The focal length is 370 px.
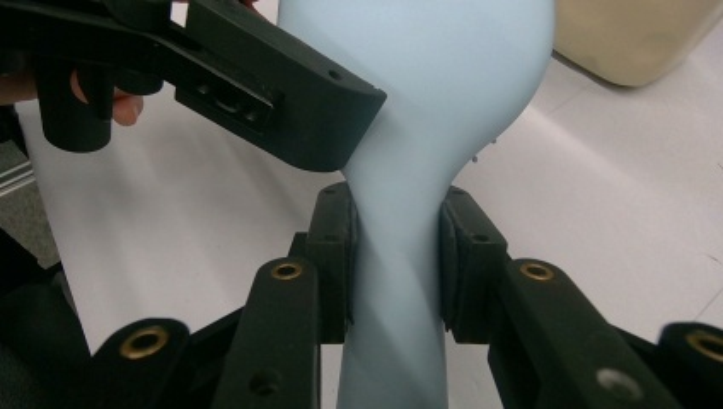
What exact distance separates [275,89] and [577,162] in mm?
194

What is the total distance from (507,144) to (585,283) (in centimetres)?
8.7

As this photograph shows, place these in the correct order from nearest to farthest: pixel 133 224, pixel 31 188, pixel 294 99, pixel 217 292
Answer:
pixel 294 99 → pixel 217 292 → pixel 133 224 → pixel 31 188

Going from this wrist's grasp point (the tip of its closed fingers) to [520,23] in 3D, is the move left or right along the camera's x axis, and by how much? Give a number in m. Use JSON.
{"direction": "right", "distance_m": 0.025}

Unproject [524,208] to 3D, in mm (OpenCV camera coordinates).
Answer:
(86, 2, 194)

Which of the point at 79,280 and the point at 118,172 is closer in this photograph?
the point at 79,280

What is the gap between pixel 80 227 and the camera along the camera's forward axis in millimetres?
198

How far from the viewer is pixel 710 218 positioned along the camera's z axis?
18.6cm

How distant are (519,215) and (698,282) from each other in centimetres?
8.3

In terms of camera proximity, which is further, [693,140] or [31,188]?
[31,188]

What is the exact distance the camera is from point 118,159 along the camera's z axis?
0.221m

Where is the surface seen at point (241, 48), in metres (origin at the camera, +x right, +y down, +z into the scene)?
(-0.022, -0.028, 0.067)

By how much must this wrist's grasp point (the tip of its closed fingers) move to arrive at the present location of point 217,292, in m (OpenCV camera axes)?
(-0.078, 0.036, 0.065)

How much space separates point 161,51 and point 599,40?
0.244 meters

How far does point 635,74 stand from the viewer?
0.717ft

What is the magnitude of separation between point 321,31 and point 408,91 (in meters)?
0.029

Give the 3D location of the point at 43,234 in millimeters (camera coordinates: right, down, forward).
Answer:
(-802, 76, 930)

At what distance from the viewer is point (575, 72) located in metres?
0.245

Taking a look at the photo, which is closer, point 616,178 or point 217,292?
point 217,292

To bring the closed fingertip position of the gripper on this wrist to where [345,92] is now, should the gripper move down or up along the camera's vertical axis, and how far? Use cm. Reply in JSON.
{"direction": "up", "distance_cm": 2.7}

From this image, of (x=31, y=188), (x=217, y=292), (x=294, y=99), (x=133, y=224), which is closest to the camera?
(x=294, y=99)

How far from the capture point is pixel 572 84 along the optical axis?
239 millimetres

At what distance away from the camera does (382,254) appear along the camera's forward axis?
0.085 meters

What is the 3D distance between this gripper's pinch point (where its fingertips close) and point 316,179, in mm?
105

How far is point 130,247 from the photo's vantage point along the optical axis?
191 mm

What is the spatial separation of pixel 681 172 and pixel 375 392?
0.704 ft

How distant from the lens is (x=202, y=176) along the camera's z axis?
213 millimetres
